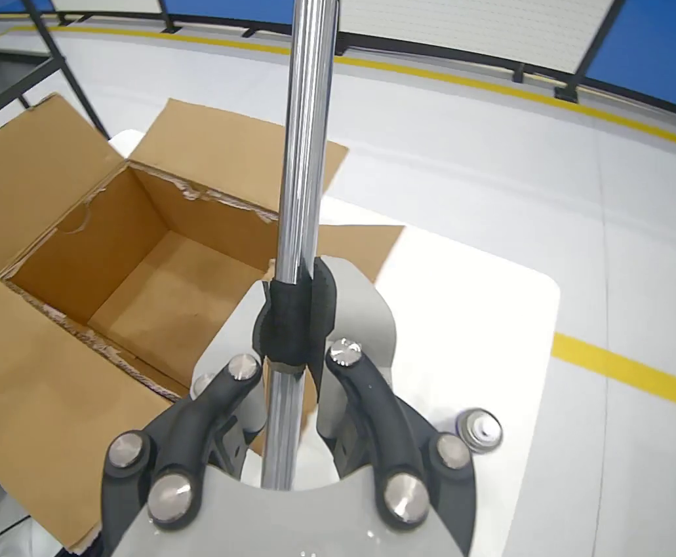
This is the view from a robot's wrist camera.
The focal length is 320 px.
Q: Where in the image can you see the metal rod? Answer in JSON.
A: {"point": [307, 118]}
